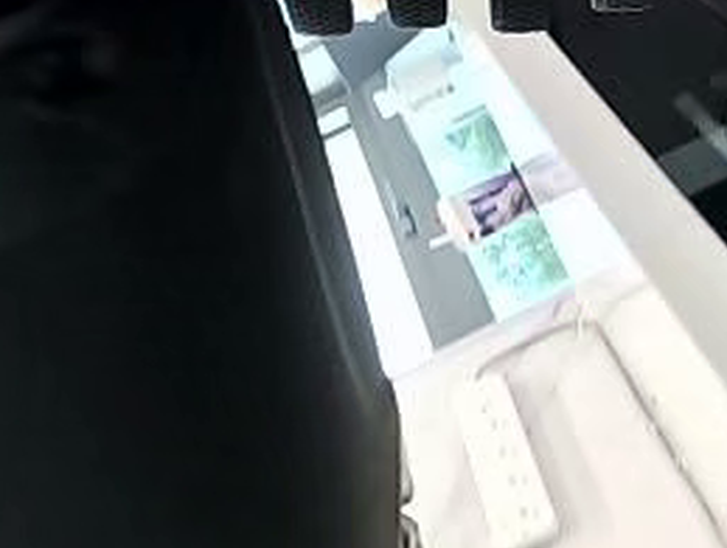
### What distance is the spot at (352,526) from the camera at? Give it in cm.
6.7 centimetres

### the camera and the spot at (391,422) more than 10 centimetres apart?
no

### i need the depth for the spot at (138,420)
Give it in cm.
5.7 centimetres

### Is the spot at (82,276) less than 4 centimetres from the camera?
no

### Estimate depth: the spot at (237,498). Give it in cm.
6.1 centimetres

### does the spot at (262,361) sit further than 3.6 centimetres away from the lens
yes

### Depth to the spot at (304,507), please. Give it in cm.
6.4 centimetres

